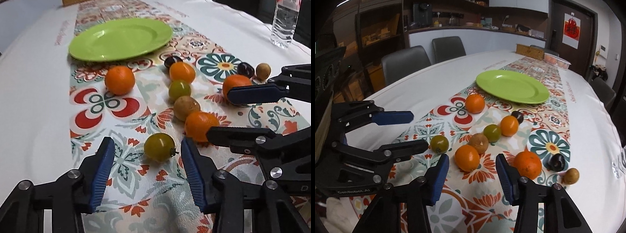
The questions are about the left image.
is the green tomato at (159, 146) over 6 centimetres wide
(Y/N)
=> N
